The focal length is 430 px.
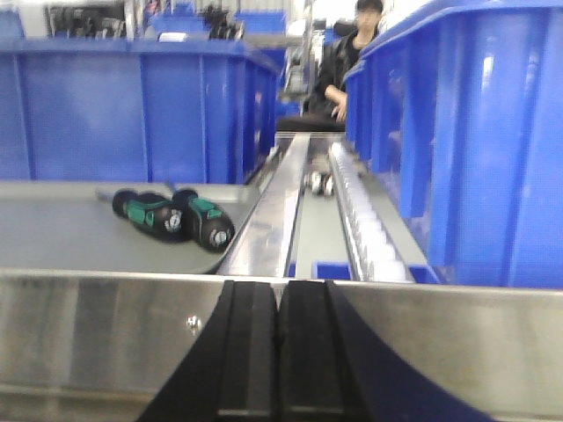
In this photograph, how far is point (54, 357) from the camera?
201mm

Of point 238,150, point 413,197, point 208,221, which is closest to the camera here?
point 208,221

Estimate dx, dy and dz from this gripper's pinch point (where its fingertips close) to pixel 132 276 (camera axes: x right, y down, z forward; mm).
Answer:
(-69, 7, 82)

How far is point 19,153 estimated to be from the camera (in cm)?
48.7

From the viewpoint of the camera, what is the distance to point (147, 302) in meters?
0.21

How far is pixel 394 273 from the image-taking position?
11.73 inches

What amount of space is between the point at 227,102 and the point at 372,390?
1.352 ft

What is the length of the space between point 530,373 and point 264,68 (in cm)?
53.4

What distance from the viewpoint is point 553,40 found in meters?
0.21

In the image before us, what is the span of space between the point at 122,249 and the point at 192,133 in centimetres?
18.3

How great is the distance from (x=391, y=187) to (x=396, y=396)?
0.42 m

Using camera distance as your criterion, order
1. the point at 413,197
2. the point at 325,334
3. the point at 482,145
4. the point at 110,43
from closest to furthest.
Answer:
the point at 325,334
the point at 482,145
the point at 413,197
the point at 110,43

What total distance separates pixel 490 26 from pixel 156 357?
22.5 cm

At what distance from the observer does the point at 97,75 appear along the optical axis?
45.7 centimetres

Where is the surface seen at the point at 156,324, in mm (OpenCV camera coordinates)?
(-59, 61, 207)

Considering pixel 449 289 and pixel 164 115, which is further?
pixel 164 115

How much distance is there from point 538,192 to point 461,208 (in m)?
0.04

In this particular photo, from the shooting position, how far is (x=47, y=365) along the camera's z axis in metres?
0.20

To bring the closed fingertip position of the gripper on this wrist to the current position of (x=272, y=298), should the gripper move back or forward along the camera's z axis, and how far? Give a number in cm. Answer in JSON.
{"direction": "back", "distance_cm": 1.8}

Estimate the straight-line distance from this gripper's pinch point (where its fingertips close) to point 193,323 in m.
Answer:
0.11

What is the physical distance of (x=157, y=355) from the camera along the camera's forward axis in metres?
0.20

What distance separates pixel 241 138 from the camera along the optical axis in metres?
0.49

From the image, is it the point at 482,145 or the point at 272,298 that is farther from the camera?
the point at 482,145

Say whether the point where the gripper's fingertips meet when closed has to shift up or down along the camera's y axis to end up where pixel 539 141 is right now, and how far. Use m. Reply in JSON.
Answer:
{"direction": "up", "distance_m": 0.058}

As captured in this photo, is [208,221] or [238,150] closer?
[208,221]

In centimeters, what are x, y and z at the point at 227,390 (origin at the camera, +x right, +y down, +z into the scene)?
(-0.9, 3.2, 7.2)

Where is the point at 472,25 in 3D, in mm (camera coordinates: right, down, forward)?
(96, -86, 218)
